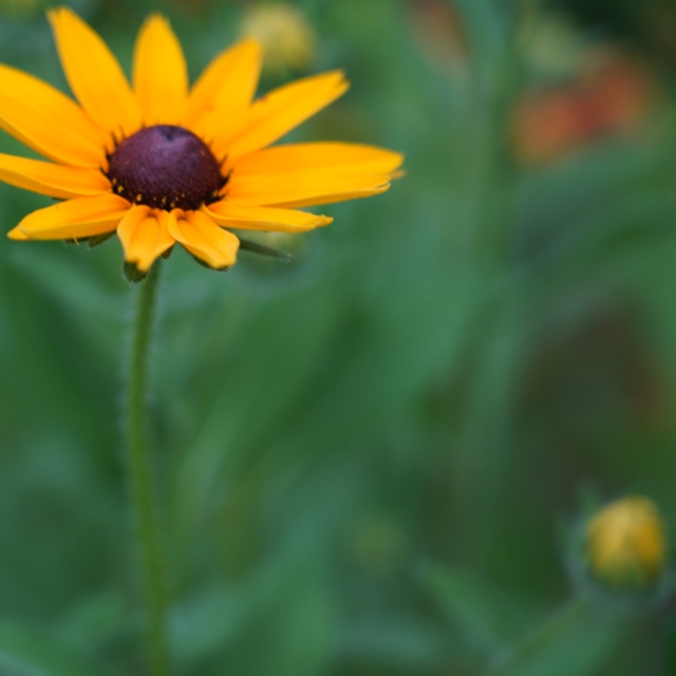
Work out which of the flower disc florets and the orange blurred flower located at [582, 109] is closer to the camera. The flower disc florets
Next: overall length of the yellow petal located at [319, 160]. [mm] 28 mm
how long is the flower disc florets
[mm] 19 mm
